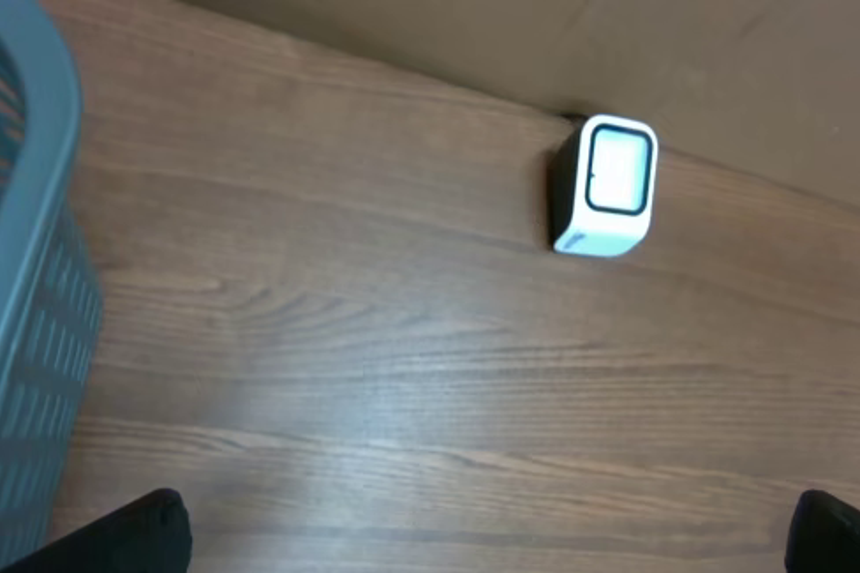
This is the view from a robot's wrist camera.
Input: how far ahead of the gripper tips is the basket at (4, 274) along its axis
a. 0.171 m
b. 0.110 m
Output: b
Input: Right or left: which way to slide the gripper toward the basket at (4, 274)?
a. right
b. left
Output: b
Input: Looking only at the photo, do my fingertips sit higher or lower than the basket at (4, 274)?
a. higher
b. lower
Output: b
